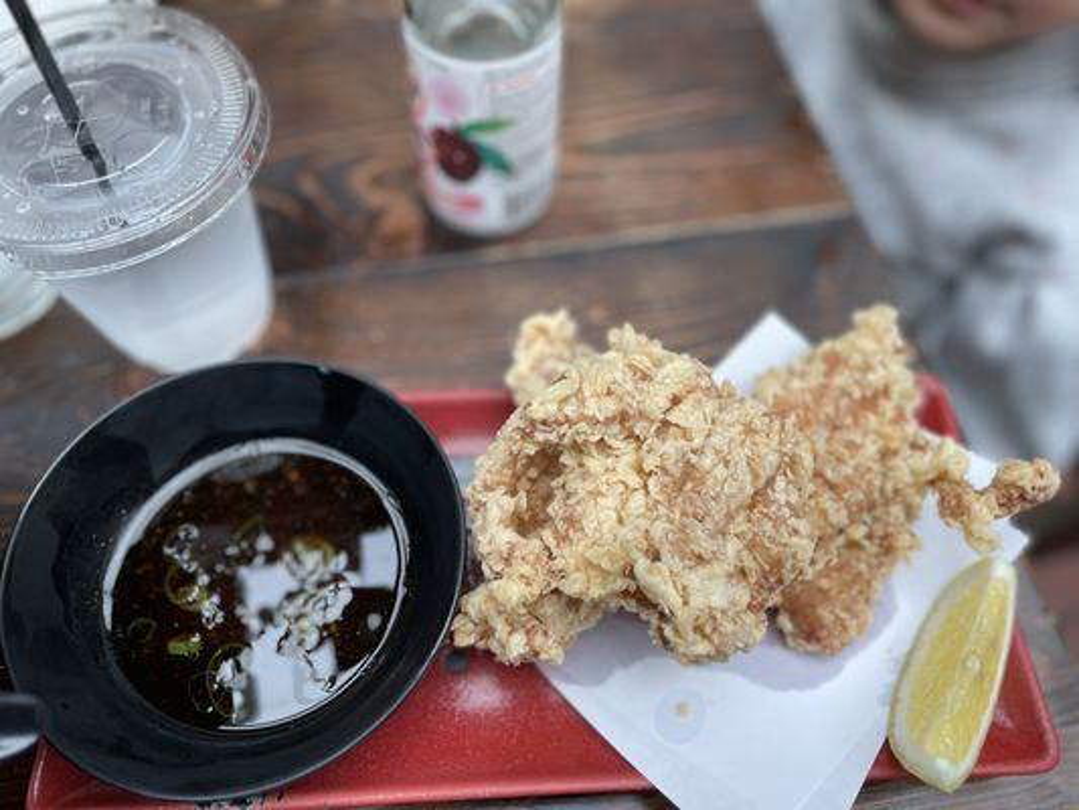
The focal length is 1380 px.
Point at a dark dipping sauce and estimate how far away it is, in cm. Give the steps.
Position in the image: (256, 588)
Edges: (130, 681), (385, 491)
Size in pixels = sqrt((385 - 130)^2 + (681 - 491)^2) = 318 px
Physical size: about 9.3 cm
Distance = focal length * physical size / size in pixels = 1380 * 9.3 / 318 = 40.4 cm
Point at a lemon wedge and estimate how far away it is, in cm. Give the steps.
Position in the image: (954, 675)
Edges: (922, 780), (990, 559)
Size in pixels = sqrt((990 - 922)^2 + (780 - 559)^2) = 231 px
Physical size: about 6.5 cm
Distance = focal length * physical size / size in pixels = 1380 * 6.5 / 231 = 38.8 cm
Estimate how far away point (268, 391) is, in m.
0.415
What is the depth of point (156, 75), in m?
0.415
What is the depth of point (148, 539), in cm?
40.6
